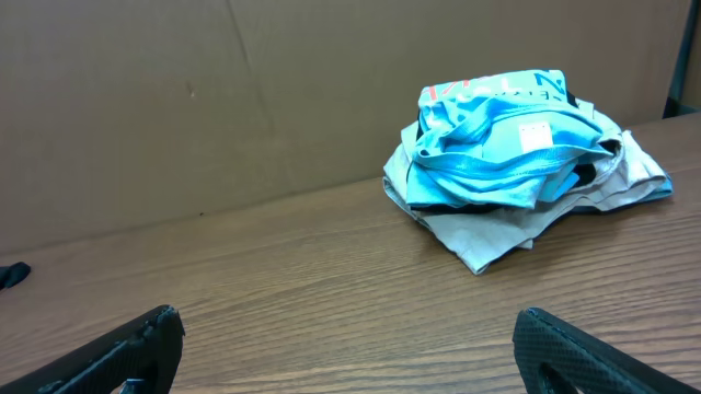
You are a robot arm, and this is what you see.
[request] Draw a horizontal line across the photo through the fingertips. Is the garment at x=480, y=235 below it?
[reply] no
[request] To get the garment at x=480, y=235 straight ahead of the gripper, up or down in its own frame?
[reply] down
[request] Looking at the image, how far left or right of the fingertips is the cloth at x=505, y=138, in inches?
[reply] 5.8 inches right
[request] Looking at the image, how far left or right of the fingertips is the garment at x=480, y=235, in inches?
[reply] 5.4 inches right
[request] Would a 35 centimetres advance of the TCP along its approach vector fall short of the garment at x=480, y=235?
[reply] no
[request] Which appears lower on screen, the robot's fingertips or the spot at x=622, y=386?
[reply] the spot at x=622, y=386
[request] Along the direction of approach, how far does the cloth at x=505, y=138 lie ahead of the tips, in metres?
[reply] roughly 0.254 metres
